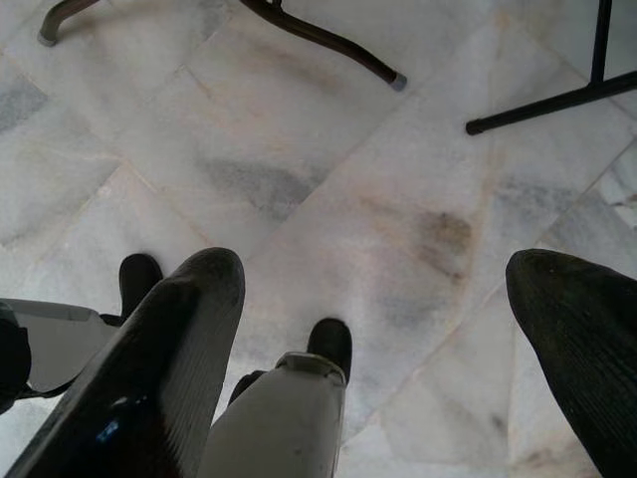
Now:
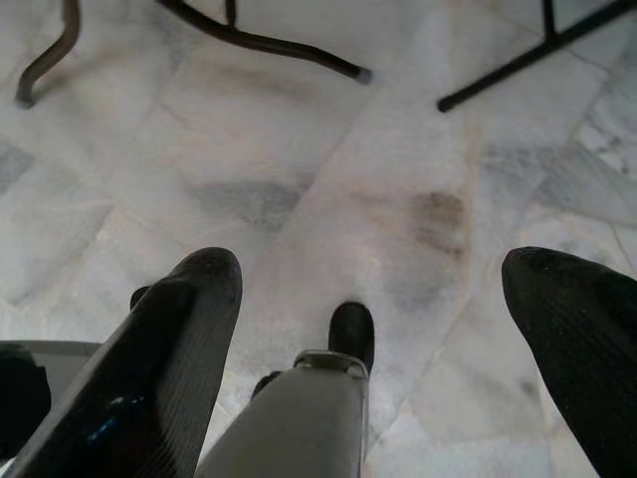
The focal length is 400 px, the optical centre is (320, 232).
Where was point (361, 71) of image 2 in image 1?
[397, 76]
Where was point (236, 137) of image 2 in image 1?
[257, 118]
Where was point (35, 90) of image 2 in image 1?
[61, 29]
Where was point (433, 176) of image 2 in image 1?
[447, 197]
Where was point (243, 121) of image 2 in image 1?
[267, 104]
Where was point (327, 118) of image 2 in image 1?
[353, 117]
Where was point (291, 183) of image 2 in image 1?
[304, 175]
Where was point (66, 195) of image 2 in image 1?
[74, 143]
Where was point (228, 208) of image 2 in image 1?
[236, 189]
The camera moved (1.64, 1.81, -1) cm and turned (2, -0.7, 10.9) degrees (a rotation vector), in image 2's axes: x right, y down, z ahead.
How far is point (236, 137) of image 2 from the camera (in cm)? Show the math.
Same point in image 1: (257, 118)
Lens distortion: small
With the camera's turn undone = (257, 118) rotated by (-2, 0.7, -10.9) degrees = (244, 146)
Disparity in y = 146 - 137 = 9 px, too small to triangulate
Depth by eye ≈ 70.4 cm
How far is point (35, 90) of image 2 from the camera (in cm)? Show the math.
Same point in image 1: (61, 29)
Lens distortion: small
With the camera's turn undone = (61, 29) rotated by (-2, 0.7, -10.9) degrees = (40, 98)
Disparity in y = 98 - 90 = 8 px, too small to triangulate
Depth by eye ≈ 76.8 cm
